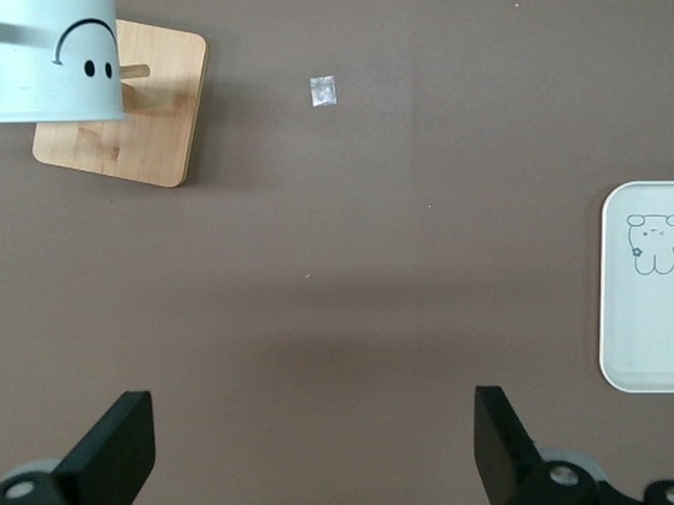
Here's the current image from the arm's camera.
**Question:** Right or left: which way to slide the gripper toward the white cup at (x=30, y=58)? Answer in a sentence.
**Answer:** In this image, the white cup at (x=30, y=58) sits on the gripper's left.

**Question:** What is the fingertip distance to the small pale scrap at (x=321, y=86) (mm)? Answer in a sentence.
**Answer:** The distance from the fingertips to the small pale scrap at (x=321, y=86) is 438 mm.

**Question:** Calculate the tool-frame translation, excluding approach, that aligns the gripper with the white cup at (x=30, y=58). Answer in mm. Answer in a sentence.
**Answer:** The alignment correction needed for the white cup at (x=30, y=58) in the gripper's frame is 154 mm left and 122 mm up.

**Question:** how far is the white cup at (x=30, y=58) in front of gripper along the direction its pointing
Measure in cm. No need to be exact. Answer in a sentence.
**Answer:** For the fingertips to be even with the white cup at (x=30, y=58), the arm must advance 12 cm.

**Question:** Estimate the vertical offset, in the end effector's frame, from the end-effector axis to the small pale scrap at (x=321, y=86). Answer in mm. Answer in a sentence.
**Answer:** The gripper's vertical error to the small pale scrap at (x=321, y=86), expressed in its own frame, is 138 mm up.

